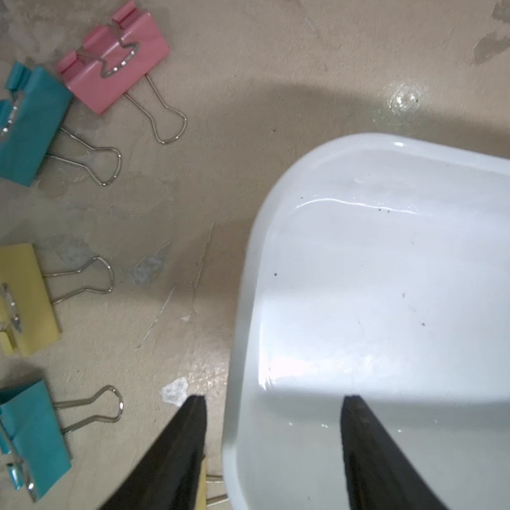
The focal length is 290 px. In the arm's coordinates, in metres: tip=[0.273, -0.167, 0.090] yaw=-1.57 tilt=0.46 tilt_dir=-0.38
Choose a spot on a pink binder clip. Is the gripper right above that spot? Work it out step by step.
Pink binder clip: pixel (101, 69)
Where the gripper would land: (256, 337)
Error right in the picture ≈ -0.074 m
Error up in the picture ≈ 0.129 m
Picture right, in the arm's axes = (cos(yaw), sin(yaw)) = (cos(-1.57), sin(-1.57)) = (0.001, -1.000)
Picture up, in the arm's axes = (-sin(yaw), cos(yaw)) = (1.000, 0.001)
Move = error right × picture right + error up × picture up = -0.074 × (0.001, -1.000) + 0.129 × (1.000, 0.001) = (0.129, 0.074) m
New position = tip + move = (0.273, -0.167) + (0.129, 0.074) = (0.402, -0.093) m
Distance to move = √(0.129² + 0.074²) = 0.149 m
Lined up (within 0.02 m)? 0.149 ≥ 0.02, so no
